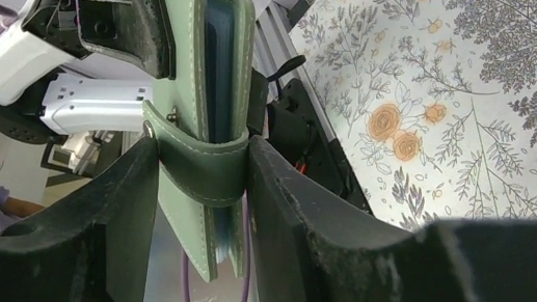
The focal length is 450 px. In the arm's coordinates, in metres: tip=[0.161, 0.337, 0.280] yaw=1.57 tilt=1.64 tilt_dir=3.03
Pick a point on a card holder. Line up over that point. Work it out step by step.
Card holder: pixel (187, 42)
Spot straight below the gripper: (201, 143)
Gap right in the image ≈ 0.024 m, ignoring height (the point only appears left of the landing spot because of the viewpoint)
Gap up in the image ≈ 0.013 m
Image right, in the arm's axes = (cos(yaw), sin(yaw)) = (cos(1.57), sin(1.57)) = (0.001, 1.000)
Image up, in the arm's axes = (-sin(yaw), cos(yaw)) = (-1.000, 0.001)
Move = gap right × image right + gap up × image up = 0.024 × (0.001, 1.000) + 0.013 × (-1.000, 0.001) = (-0.013, 0.024) m
New position = tip + move = (0.161, 0.337) + (-0.013, 0.024) = (0.148, 0.361) m
Distance to move = √((-0.013)² + 0.024²) = 0.027 m
Lined up before moving (within 0.02 m)? 0.027 ≥ 0.02, so no
